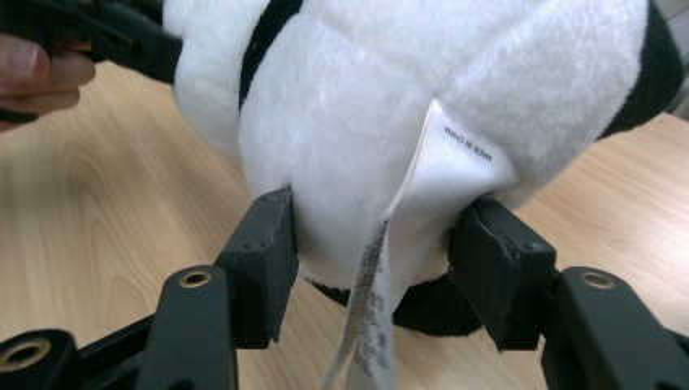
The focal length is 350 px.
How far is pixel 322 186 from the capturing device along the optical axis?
0.355 feet

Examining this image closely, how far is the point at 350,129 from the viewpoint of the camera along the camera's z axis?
10.1cm

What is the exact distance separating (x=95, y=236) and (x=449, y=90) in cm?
27.1

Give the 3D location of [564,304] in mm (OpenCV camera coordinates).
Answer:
(39, 20, 62)

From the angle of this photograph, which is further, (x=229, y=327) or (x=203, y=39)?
(x=203, y=39)

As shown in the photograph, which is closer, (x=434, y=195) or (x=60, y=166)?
(x=434, y=195)

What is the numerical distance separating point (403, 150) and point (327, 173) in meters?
0.04

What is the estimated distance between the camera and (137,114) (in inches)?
13.81

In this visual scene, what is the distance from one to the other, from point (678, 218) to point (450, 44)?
0.28 metres

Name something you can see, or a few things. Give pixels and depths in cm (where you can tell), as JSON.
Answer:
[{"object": "panda", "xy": [390, 104]}, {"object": "white tag", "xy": [423, 212], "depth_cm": 8.1}]

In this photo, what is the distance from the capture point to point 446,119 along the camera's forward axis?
0.08 m

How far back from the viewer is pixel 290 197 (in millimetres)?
99

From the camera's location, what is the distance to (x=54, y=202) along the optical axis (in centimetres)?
27.2

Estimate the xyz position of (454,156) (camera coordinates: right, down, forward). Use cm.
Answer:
(2.4, -0.8, 7.7)

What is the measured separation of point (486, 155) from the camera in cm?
7.8

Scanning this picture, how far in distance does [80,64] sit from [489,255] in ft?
0.85

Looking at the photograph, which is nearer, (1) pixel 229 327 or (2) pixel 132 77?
(1) pixel 229 327

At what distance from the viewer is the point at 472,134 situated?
0.251 feet
